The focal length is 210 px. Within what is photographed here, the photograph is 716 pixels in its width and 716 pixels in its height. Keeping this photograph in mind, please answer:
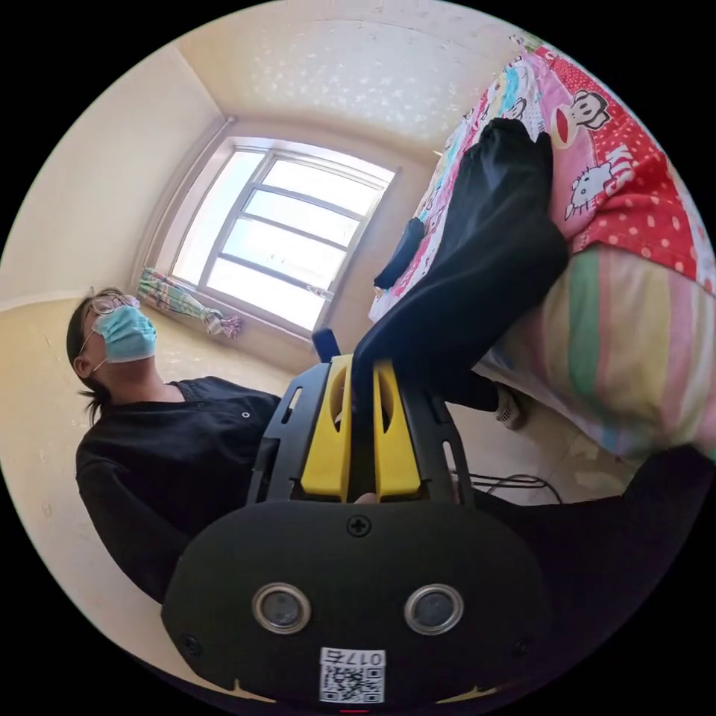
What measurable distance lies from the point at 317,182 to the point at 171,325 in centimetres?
194.2

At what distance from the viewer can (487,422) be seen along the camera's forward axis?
87.0cm

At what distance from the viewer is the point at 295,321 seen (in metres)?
1.864

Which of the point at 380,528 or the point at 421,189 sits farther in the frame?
the point at 421,189

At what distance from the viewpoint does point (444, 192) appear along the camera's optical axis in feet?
2.145

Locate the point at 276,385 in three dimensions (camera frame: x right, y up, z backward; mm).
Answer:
(-622, -154, -1503)

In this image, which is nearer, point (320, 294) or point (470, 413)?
point (470, 413)

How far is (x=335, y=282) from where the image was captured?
5.567ft

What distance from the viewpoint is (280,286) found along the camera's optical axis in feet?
5.870

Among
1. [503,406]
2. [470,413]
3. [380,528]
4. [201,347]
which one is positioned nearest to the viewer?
[380,528]

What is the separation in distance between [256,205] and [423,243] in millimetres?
1955

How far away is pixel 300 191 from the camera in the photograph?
5.247ft

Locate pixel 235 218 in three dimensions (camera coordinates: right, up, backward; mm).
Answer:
(-1244, 1477, -1579)

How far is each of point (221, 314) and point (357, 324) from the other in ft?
3.986

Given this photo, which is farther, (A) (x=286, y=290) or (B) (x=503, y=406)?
(A) (x=286, y=290)

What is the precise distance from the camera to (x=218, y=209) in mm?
1555

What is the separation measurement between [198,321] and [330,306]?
1.220 meters

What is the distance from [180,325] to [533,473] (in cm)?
261.1

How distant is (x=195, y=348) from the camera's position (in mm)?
1315

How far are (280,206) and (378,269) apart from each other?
1193 mm

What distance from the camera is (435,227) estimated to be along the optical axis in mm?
580

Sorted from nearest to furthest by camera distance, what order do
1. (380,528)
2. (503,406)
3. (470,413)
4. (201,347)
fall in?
(380,528) < (503,406) < (470,413) < (201,347)

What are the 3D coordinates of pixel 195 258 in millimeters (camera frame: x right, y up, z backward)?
(-1775, 1153, -1676)
